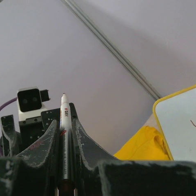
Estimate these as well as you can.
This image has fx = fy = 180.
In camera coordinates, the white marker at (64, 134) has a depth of 0.122 m.
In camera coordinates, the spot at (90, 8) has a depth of 0.879 m.
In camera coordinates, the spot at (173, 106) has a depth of 0.380 m.
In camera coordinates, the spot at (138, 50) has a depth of 0.884 m.
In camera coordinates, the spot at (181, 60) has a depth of 0.769 m.
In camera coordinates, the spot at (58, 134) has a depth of 0.121 m.
